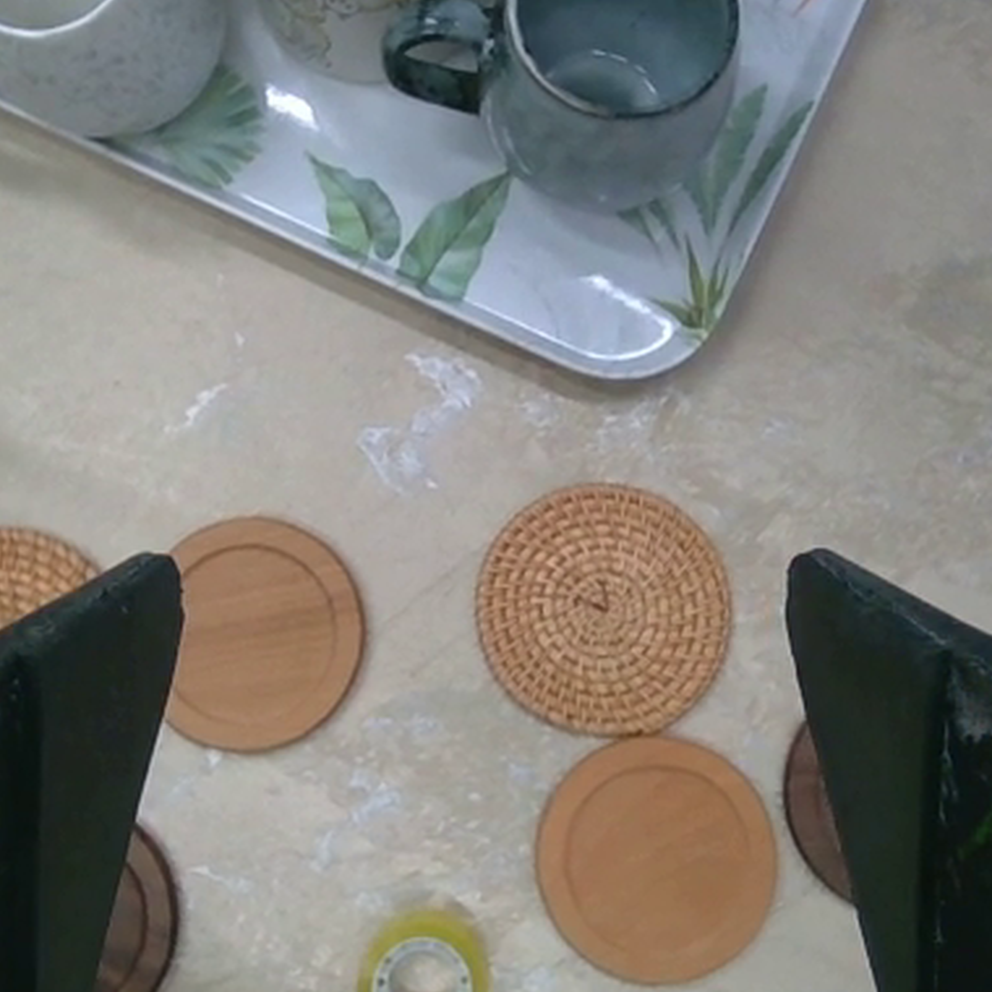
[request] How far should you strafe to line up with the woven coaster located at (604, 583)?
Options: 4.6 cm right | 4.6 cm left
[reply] 4.6 cm right
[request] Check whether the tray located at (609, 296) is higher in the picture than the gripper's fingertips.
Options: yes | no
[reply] yes
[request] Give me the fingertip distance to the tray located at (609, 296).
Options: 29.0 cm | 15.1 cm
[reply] 29.0 cm
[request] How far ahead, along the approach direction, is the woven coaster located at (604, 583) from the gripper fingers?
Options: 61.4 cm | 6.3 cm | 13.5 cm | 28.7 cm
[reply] 13.5 cm
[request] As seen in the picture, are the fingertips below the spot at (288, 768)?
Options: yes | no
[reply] no
